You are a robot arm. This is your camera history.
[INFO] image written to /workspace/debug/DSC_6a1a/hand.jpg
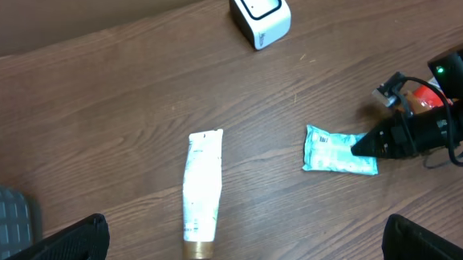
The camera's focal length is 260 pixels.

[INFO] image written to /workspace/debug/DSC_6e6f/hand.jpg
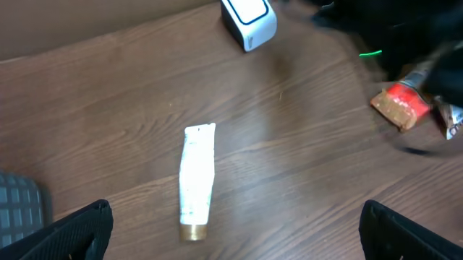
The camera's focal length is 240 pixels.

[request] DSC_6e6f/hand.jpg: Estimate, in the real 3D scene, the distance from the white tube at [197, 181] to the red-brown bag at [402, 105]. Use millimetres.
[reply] About 442 millimetres
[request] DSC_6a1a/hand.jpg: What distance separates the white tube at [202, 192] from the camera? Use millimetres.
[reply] About 438 millimetres
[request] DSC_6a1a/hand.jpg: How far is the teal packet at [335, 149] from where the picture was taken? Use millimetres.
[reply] About 482 millimetres
